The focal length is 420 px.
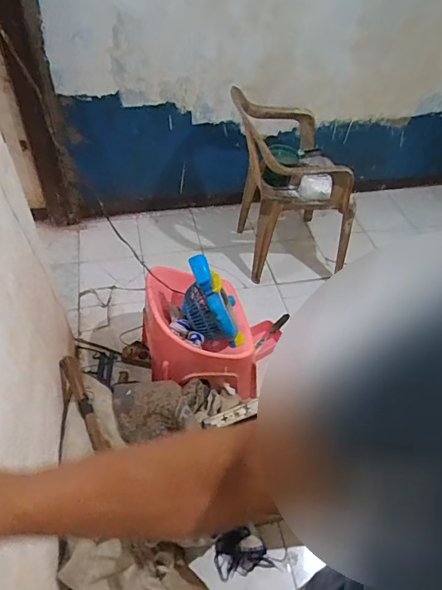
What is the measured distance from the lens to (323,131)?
2048 millimetres

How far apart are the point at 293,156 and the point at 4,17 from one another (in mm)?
1103

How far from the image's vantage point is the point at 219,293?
1.24 metres

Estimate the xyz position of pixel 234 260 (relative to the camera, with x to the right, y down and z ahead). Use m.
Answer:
(0.064, -0.162, 1.972)

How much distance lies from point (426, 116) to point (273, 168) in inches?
53.78

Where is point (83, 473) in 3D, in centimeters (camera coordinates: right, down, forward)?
(-11.2, 14.6, 34.8)

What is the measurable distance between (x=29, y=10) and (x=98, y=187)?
70.4cm

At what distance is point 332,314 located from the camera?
6.210 ft

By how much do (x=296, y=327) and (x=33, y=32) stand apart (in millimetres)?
1448

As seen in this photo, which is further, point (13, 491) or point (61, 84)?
point (61, 84)

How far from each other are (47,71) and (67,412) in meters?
1.20

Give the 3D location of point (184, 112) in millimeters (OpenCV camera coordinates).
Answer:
(-153, -763, 1777)

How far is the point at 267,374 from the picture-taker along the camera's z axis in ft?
5.64

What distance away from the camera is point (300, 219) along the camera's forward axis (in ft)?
6.64

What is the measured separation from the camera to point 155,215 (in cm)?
206.4

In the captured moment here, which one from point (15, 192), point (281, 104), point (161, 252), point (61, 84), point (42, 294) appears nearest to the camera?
point (15, 192)

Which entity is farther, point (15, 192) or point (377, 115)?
point (377, 115)

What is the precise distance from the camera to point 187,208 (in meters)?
2.10

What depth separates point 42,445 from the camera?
0.97 metres

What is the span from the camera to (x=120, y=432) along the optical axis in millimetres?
1139

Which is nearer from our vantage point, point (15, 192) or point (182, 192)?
point (15, 192)

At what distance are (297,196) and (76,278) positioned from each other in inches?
38.46

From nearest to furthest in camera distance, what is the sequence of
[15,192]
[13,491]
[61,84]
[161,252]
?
1. [13,491]
2. [15,192]
3. [61,84]
4. [161,252]
